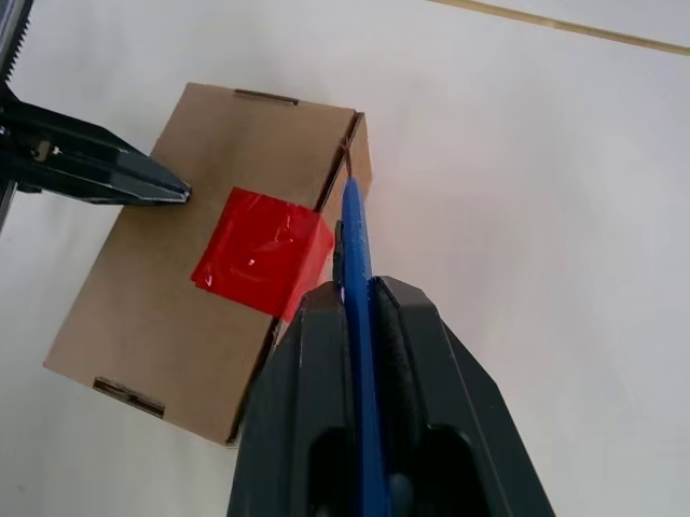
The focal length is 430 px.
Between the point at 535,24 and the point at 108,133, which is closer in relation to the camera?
the point at 108,133

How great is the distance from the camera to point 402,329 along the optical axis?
0.07m

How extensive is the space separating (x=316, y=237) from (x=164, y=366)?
0.234ft

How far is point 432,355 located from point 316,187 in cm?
11.3

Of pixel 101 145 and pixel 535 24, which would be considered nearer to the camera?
pixel 101 145

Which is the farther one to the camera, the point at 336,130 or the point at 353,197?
the point at 336,130

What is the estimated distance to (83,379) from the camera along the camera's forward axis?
15.6 cm

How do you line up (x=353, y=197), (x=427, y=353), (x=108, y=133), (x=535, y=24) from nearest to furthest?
(x=427, y=353) → (x=353, y=197) → (x=108, y=133) → (x=535, y=24)

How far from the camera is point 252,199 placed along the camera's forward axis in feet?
0.55

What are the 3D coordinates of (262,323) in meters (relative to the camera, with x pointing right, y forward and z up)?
(-0.026, 0.149, -0.023)

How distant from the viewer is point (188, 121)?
189 mm

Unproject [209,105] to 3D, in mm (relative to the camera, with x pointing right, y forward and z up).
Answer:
(-57, 191, 68)

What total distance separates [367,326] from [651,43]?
271mm

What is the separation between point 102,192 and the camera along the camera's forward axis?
0.524 ft

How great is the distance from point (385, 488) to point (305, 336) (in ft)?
0.08

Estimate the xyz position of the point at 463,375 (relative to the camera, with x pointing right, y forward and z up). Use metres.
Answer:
(0.019, 0.064, -0.018)

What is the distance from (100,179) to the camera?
15.9cm

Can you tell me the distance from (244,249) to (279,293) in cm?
2.3

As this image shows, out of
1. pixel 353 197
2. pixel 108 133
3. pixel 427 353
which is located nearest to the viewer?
pixel 427 353

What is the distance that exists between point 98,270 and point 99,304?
0.01m

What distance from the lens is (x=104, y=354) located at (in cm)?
15.7

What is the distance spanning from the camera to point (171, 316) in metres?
0.16

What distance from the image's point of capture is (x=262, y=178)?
0.17 meters
